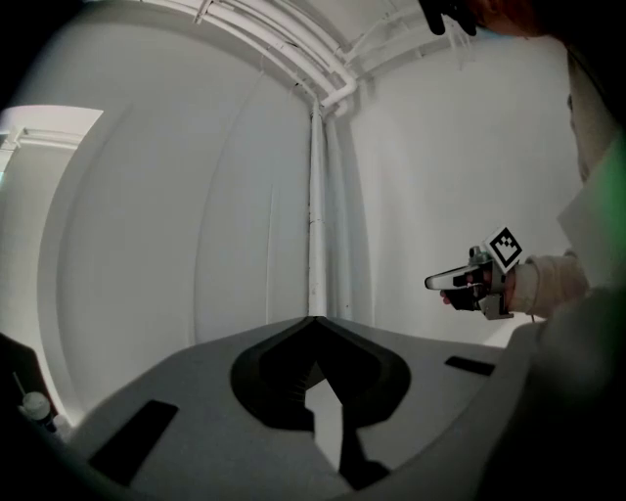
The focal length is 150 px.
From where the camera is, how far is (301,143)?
862mm

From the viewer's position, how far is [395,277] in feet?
2.945

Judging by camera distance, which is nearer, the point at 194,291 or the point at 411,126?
the point at 194,291

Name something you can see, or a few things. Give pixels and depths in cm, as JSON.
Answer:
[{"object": "vertical white pipe", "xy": [315, 196], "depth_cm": 77.9}]

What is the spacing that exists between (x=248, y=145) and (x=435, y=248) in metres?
1.187

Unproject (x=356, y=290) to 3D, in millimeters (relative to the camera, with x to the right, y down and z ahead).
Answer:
(316, 307, 1040)

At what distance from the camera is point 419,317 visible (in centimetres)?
76.5

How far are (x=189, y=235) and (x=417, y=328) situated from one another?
1251 mm

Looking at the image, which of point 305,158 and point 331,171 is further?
point 331,171

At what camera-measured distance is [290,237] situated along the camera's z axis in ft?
2.319

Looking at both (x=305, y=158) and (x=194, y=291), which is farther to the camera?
(x=305, y=158)

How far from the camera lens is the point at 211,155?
0.460 metres

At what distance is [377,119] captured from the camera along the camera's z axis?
1103mm

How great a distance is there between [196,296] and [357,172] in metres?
1.361

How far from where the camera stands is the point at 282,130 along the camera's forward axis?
749mm

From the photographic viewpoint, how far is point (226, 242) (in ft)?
1.599

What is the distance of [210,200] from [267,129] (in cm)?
54.2

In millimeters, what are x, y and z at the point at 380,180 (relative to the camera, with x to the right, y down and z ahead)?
(522, -535, 1043)
